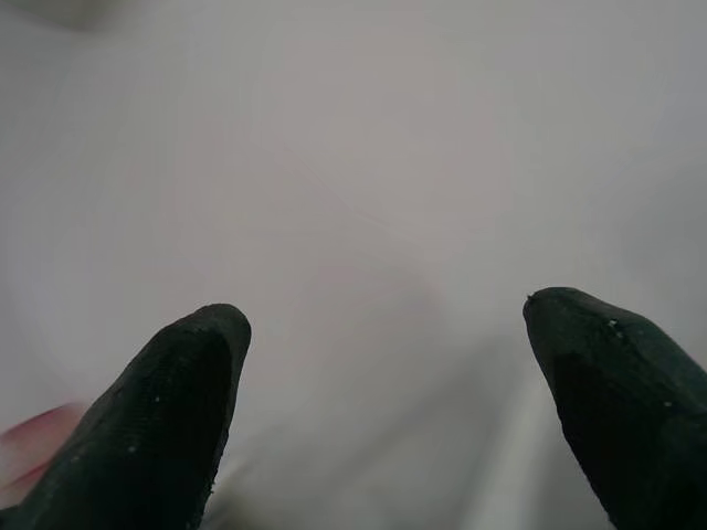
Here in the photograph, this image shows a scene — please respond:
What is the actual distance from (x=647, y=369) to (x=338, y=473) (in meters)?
0.86

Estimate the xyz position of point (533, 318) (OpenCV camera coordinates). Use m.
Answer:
(0.036, 0.011, 0.095)

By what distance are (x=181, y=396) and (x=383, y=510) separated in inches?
34.13

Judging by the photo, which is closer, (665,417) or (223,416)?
(665,417)

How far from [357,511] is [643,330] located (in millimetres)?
882

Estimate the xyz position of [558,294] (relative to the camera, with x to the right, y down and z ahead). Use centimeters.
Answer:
(3.9, 0.6, 8.9)

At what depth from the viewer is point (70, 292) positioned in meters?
0.86

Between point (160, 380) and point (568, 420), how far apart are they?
0.225 ft

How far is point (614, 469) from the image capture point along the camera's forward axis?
68 mm

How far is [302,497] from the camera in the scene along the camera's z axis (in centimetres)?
84.3

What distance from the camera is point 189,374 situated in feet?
0.23

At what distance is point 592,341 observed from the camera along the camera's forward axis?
0.240 feet

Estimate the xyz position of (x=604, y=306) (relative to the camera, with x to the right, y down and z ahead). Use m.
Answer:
(0.042, 0.007, 0.077)

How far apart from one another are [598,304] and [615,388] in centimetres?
1.6

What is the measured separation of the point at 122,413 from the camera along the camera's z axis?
6.1 cm

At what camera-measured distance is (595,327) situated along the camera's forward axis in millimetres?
73

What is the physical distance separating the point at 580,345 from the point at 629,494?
0.02m

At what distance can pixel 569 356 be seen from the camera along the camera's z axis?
7.9 cm

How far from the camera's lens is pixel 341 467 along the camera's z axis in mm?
835
